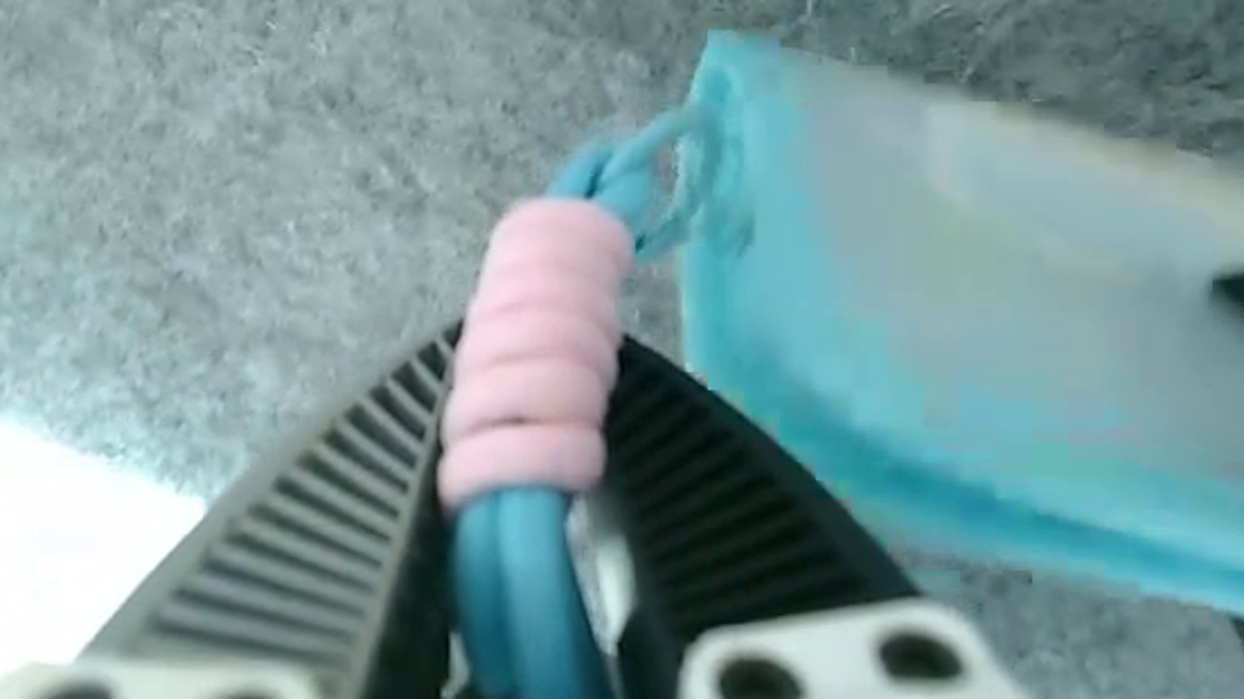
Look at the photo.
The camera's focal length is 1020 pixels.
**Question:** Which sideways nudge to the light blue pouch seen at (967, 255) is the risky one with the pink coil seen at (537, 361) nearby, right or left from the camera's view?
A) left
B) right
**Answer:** A) left

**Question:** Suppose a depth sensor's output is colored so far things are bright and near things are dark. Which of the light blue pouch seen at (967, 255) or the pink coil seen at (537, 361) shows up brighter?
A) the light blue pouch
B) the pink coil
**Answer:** A) the light blue pouch

